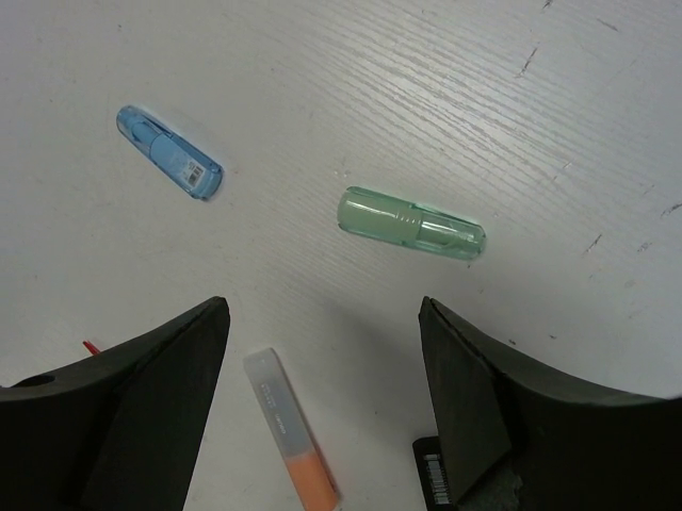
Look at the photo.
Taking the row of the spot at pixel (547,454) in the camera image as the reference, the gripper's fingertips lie above it.
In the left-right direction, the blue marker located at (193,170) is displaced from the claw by 90mm to the left.
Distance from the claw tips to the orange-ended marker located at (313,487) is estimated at 185mm.
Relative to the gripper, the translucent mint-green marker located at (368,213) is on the right.
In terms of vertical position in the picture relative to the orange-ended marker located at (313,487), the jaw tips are further up.
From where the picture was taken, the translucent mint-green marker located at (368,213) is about 242mm away.
